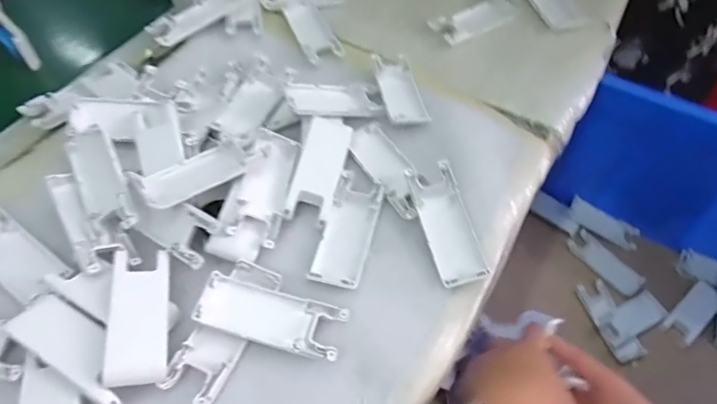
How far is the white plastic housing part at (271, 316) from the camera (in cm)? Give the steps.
Opposite edges: (193, 310), (338, 352)
Actual size ≈ 10.9 cm
Size in pixels = √((338 − 193)² + (352 − 310)²) = 151 px
Focal length ≈ 500 px
Distance from the camera = focal length × actual size / size in pixels = 500 × 10.9 / 151 = 36.1 cm
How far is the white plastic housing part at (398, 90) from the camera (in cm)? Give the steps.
Opposite edges: (379, 55), (408, 124)
Actual size ≈ 7.5 cm
Size in pixels = √((408 − 379)² + (124 − 55)²) = 75 px
Distance from the camera = focal length × actual size / size in pixels = 500 × 7.5 / 75 = 50.0 cm
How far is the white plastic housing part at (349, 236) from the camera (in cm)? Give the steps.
Opposite edges: (376, 185), (344, 288)
Actual size ≈ 8.9 cm
Size in pixels = √((376 − 344)² + (288 − 185)²) = 108 px
Distance from the camera = focal length × actual size / size in pixels = 500 × 8.9 / 108 = 41.2 cm
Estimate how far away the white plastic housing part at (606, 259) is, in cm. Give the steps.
Opposite edges: (569, 238), (635, 292)
Actual size ≈ 12.4 cm
Size in pixels = √((635 − 569)² + (292 − 238)²) = 85 px
Distance from the camera = focal length × actual size / size in pixels = 500 × 12.4 / 85 = 72.9 cm
